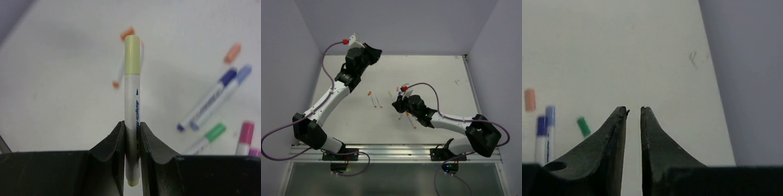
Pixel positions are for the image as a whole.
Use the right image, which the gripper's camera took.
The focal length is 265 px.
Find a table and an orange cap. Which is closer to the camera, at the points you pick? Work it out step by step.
Table: at (600, 26), depth ≈ 51.4 cm
Orange cap: at (529, 99), depth ≈ 38.1 cm
Depths: 38.1 < 51.4
Closer to the camera: orange cap
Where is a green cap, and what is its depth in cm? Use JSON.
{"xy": [584, 125], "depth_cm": 43.1}
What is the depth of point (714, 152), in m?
0.666
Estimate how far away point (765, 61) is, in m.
0.711
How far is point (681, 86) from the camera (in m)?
0.639
